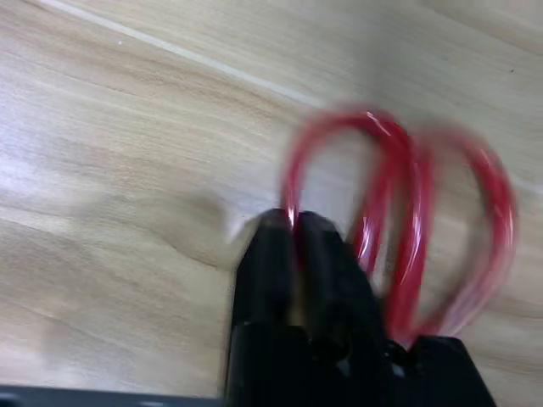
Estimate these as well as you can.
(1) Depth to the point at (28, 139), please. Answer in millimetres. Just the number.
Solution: 117
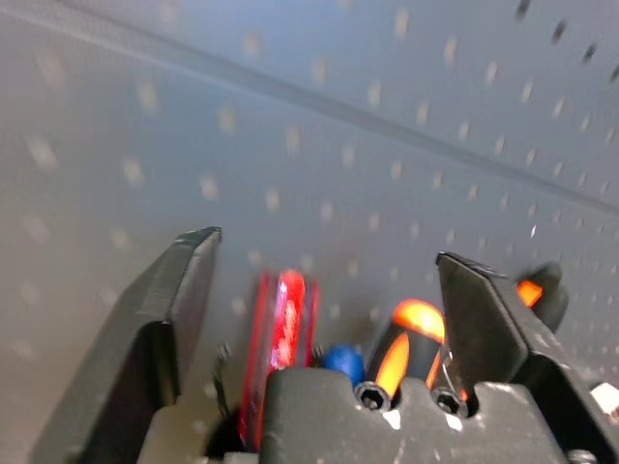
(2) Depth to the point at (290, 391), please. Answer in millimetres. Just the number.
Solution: 61
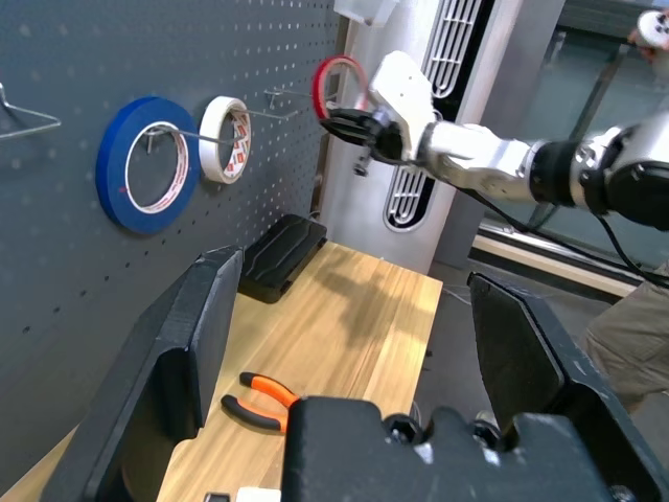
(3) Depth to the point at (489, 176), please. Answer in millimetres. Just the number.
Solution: 441
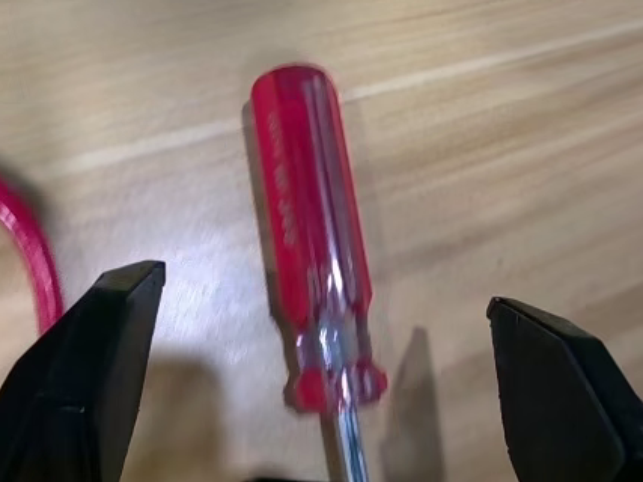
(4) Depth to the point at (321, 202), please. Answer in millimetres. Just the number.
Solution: 134
